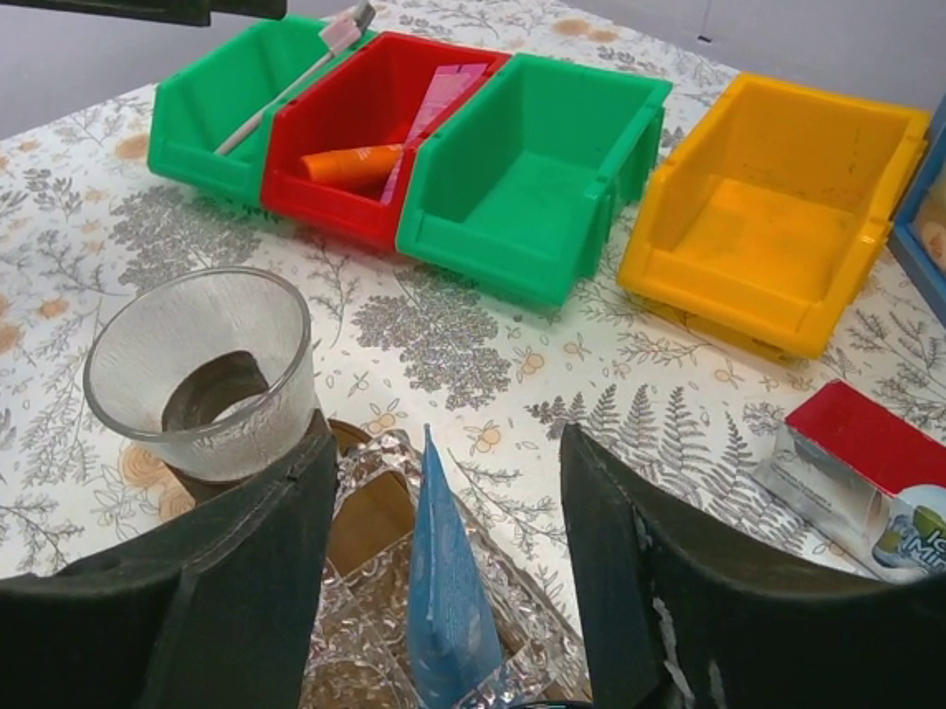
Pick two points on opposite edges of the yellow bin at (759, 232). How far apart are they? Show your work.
Actual size ≈ 12.3 cm
Edge pixels: (668, 158), (883, 243)
Apparent size = √((883 - 668)² + (243 - 158)²) = 231 px
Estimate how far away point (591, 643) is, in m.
0.117
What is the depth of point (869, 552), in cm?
28.8
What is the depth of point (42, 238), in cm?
51.9
